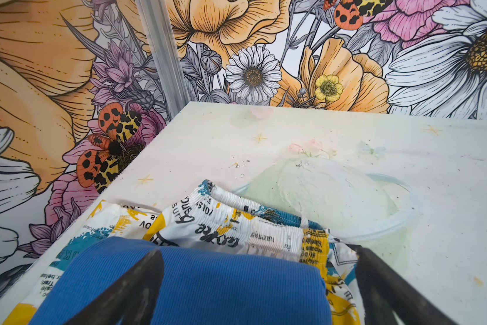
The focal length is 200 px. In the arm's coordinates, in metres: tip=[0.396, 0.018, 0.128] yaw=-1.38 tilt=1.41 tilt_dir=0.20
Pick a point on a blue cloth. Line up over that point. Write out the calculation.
Blue cloth: pixel (221, 291)
Spot straight below the gripper: (261, 304)
Offset right in the picture ≈ -0.026 m
Offset up in the picture ≈ 0.007 m
Picture right, in the arm's axes = (cos(yaw), sin(yaw)) = (cos(-1.38), sin(-1.38)) = (0.190, -0.982)
Picture up, in the arm's axes = (-sin(yaw), cos(yaw)) = (0.982, 0.190)
Move = offset right * picture right + offset up * picture up = -0.026 * (0.190, -0.982) + 0.007 * (0.982, 0.190) = (0.002, 0.027) m
Target = tip + move = (0.396, 0.018) + (0.002, 0.027) = (0.398, 0.045) m
Length of the move = sqrt(0.002^2 + 0.027^2) = 0.027 m
Lined up before the move (within 0.02 m)? 0.027 >= 0.02, so no
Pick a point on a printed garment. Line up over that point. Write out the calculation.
Printed garment: pixel (209, 222)
Spot straight below the gripper: (261, 304)
Offset right in the picture ≈ -0.049 m
Offset up in the picture ≈ 0.069 m
Picture right, in the arm's axes = (cos(yaw), sin(yaw)) = (cos(-1.38), sin(-1.38)) = (0.190, -0.982)
Picture up, in the arm's axes = (-sin(yaw), cos(yaw)) = (0.982, 0.190)
Move = offset right * picture right + offset up * picture up = -0.049 * (0.190, -0.982) + 0.069 * (0.982, 0.190) = (0.058, 0.061) m
Target = tip + move = (0.396, 0.018) + (0.058, 0.061) = (0.454, 0.079) m
Length of the move = sqrt(0.058^2 + 0.061^2) = 0.084 m
Lined up before the move (within 0.02 m)? 0.084 >= 0.02, so no
